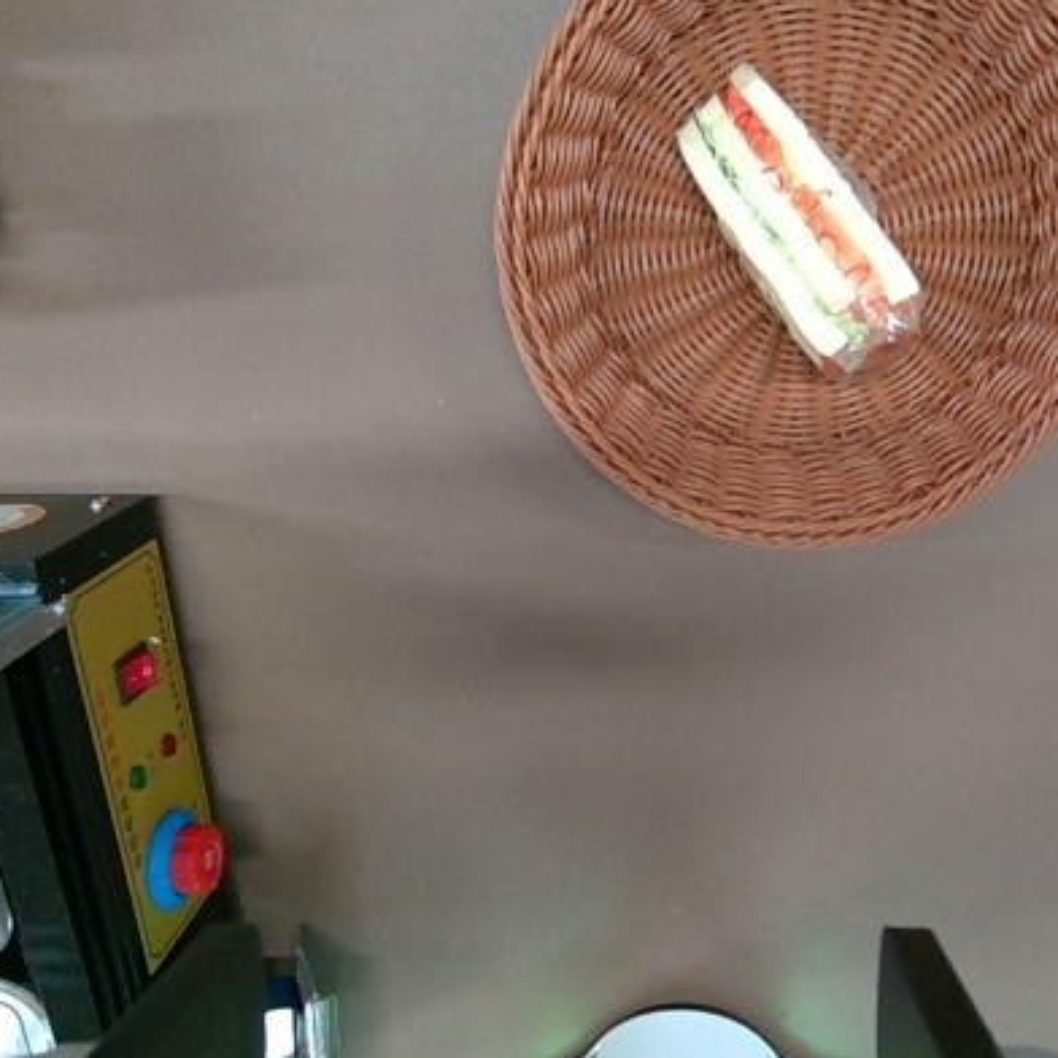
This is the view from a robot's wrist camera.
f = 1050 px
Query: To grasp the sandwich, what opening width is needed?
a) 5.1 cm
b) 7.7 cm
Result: a)
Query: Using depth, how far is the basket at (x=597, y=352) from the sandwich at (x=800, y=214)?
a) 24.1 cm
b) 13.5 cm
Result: b)
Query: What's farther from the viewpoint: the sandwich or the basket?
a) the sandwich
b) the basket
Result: b)
